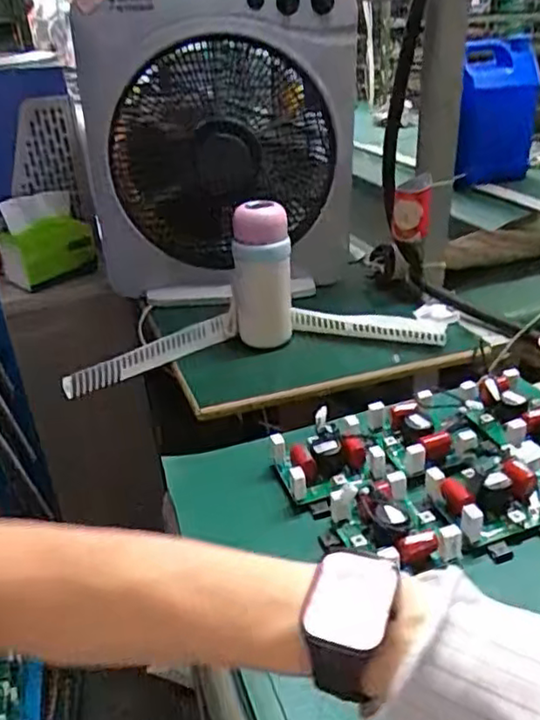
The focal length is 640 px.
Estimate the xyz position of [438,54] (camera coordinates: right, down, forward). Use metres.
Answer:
(0.202, -0.366, 0.765)

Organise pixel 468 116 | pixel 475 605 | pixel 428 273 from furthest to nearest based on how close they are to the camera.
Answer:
pixel 468 116 > pixel 428 273 > pixel 475 605

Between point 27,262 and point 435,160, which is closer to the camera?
point 435,160

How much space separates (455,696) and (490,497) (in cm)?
26.2

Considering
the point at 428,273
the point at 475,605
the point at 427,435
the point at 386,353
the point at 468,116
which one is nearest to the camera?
the point at 475,605

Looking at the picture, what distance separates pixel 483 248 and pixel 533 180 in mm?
663

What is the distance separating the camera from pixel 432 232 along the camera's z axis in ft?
2.996

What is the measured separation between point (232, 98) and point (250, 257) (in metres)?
0.281

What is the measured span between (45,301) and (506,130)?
1.068 metres

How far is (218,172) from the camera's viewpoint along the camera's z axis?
3.623ft

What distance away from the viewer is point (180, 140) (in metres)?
1.013

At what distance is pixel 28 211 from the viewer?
1.151 metres

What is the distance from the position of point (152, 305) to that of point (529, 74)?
0.980 metres

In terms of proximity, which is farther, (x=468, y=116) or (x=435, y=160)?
(x=468, y=116)

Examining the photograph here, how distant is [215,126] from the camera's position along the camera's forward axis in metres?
0.973

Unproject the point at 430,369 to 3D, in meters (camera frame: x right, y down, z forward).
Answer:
(0.202, 0.012, 0.808)

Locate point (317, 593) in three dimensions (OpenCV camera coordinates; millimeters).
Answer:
(21, 105, 287)

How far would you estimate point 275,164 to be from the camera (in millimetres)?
1107

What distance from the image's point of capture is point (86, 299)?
109.6 cm

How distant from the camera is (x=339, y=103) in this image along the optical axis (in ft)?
2.685

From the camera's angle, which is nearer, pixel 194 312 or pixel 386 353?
pixel 386 353

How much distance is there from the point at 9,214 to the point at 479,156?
3.394 ft

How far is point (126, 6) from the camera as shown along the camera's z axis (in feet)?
2.713
